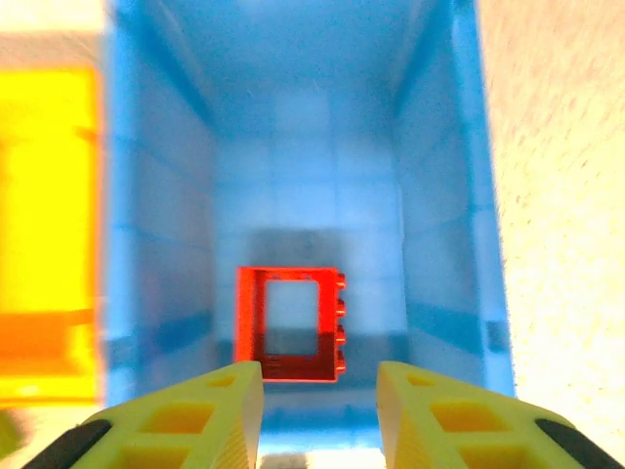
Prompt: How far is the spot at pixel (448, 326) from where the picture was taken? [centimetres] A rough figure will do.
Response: Around 18 cm

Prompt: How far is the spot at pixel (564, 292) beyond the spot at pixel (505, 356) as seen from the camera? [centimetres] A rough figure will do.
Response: Around 11 cm

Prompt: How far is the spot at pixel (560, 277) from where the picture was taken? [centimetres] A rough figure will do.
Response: Around 25 cm

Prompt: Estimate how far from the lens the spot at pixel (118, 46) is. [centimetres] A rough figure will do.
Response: Around 16 cm

